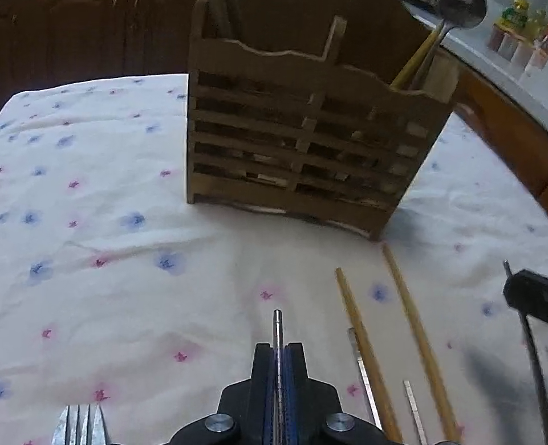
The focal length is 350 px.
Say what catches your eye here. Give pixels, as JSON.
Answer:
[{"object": "flowered tablecloth", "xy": [73, 245]}, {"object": "fork", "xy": [77, 435]}, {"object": "thin metal chopstick", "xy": [277, 322]}, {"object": "slatted wooden utensil holder", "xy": [307, 137]}]

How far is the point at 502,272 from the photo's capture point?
0.261m

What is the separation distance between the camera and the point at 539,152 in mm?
405

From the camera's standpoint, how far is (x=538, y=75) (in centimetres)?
65.2

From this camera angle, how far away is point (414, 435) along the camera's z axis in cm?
15.9

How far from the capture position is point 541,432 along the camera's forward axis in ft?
0.513

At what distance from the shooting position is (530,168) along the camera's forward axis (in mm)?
428

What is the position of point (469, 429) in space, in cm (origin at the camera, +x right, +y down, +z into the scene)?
(11.7, 11.9, 16.1)

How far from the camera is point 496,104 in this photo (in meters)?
0.483

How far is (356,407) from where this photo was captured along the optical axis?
0.168 metres

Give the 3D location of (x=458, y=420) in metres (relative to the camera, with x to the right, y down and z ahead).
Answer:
(0.110, 0.114, 0.166)
